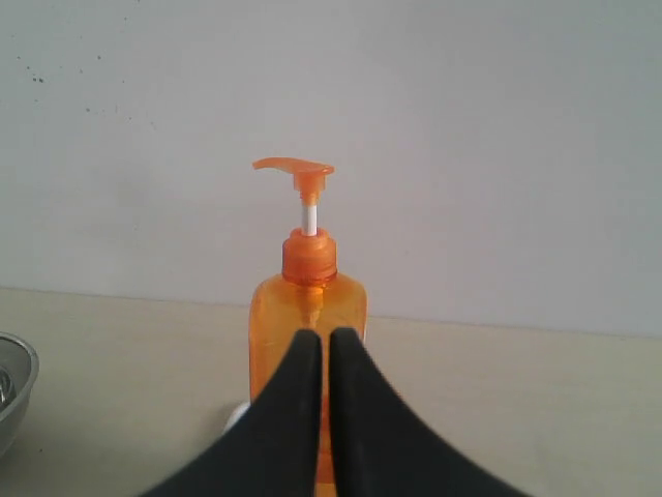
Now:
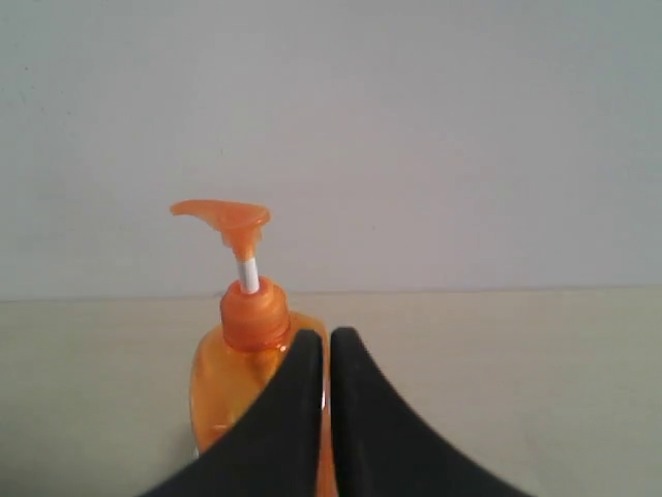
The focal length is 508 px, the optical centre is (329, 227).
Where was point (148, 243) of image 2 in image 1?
[199, 252]
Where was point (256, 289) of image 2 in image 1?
[314, 233]
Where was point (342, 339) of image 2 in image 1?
on the gripper
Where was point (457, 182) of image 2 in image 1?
[488, 215]
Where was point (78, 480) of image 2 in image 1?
[116, 444]
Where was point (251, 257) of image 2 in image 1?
[314, 204]
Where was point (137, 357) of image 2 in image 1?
[177, 351]
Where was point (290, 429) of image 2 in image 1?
on the gripper
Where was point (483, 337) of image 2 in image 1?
[507, 363]
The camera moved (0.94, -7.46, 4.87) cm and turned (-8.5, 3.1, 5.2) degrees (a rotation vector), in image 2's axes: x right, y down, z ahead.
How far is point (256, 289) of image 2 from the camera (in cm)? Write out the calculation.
In image 1: (314, 233)
Lens distortion: small
Without the rotation = (314, 233) rotated by (8.5, -3.1, -5.2) degrees = (283, 160)
Disparity in y = 160 - 289 = -129 px
Pixels from centre = 160 - 227 = -67 px
Depth = (focal length * move down - pixels from centre * move ahead) / disparity = (508 * (-7.46) - (-67) * 4.87) / (-129) = (-3789.68 - (-326.29)) / (-129) = -3463.39 / (-129) = 26.8 cm
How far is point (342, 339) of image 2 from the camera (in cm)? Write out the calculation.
In image 1: it moves with the camera, so can't triangulate
Estimated depth ~ 11.1 cm
